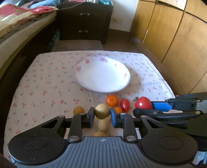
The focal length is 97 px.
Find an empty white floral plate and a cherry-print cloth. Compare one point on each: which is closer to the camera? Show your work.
Empty white floral plate: at (103, 73), depth ≈ 34.3 cm
Cherry-print cloth: at (45, 80), depth ≈ 28.3 cm
Comparison: 28.3 < 34.3
Closer to the camera: cherry-print cloth
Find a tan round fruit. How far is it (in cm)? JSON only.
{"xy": [102, 111], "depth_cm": 14.5}
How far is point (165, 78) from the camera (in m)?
0.778
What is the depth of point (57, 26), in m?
0.757
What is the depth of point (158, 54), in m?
0.831
